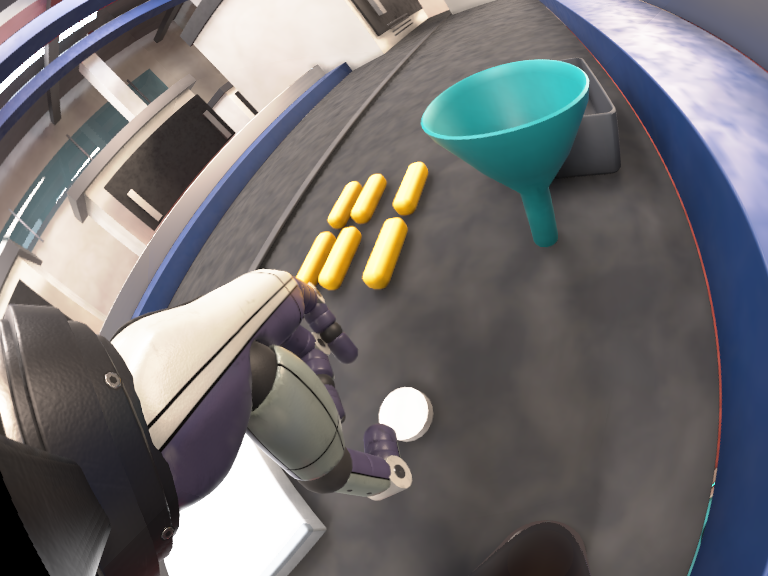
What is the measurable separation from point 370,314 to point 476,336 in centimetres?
9.9

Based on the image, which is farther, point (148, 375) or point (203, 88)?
point (203, 88)

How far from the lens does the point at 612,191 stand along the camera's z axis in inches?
7.24

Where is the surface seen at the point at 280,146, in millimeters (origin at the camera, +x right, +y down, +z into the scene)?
(-388, -530, 993)

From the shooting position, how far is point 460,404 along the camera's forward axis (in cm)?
17.3

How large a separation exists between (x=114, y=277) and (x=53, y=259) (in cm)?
116.9

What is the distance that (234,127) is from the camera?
11.567 ft

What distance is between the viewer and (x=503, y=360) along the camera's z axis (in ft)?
0.567

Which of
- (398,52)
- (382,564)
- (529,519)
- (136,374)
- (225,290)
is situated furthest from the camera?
(398,52)

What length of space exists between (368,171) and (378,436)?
38.3cm

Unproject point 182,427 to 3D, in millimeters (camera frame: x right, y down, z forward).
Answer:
(-38, 27, 44)

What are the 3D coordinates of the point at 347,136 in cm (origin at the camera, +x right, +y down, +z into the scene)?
(-7.9, -32.7, 58.9)

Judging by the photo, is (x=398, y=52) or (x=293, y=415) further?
(x=398, y=52)

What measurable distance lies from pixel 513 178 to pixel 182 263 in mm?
921

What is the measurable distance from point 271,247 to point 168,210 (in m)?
2.157

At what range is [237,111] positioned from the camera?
3.244 m

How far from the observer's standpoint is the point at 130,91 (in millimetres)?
2483

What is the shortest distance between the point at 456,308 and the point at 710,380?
18.2cm

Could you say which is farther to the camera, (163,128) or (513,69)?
(163,128)

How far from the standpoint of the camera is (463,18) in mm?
990

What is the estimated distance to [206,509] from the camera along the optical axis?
0.671ft

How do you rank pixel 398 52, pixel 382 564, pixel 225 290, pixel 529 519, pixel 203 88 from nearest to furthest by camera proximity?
pixel 225 290
pixel 529 519
pixel 382 564
pixel 398 52
pixel 203 88

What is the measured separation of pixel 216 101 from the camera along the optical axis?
3071mm
